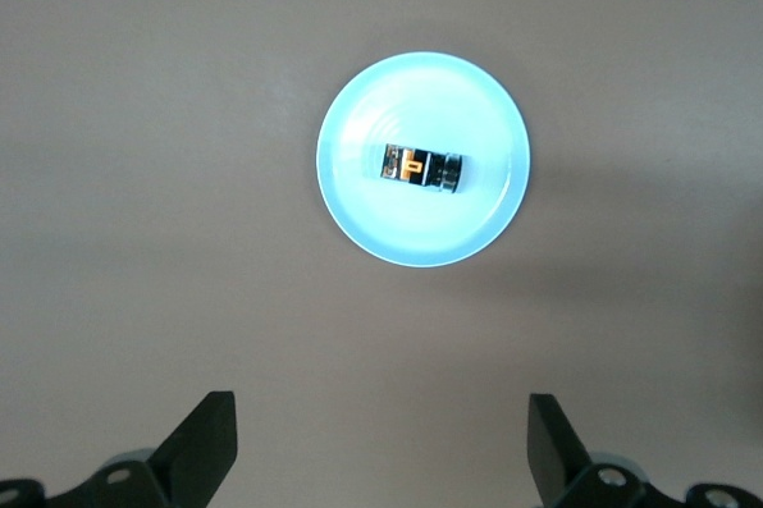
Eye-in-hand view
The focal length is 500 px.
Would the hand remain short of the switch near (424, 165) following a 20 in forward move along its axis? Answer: No
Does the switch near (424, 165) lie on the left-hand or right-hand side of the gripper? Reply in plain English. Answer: For alignment with the switch near (424, 165), the direction of travel is right.
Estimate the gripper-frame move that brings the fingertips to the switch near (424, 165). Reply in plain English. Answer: Measured from the fingertips in the tool frame, the switch near (424, 165) lies 0.7 in right, 3.8 in up and 10.2 in forward.
